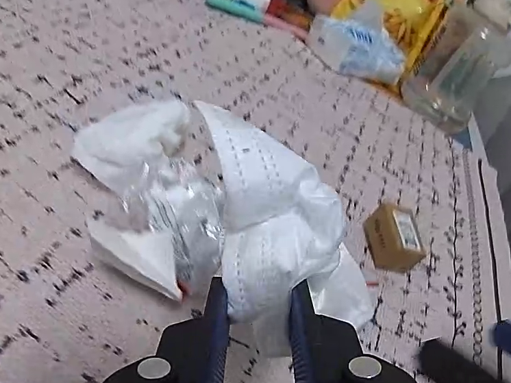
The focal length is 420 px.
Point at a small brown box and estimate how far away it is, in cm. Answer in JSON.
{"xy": [394, 240], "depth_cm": 28.8}
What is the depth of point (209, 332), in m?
0.09
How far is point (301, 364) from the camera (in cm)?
9.0
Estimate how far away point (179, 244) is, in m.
0.20
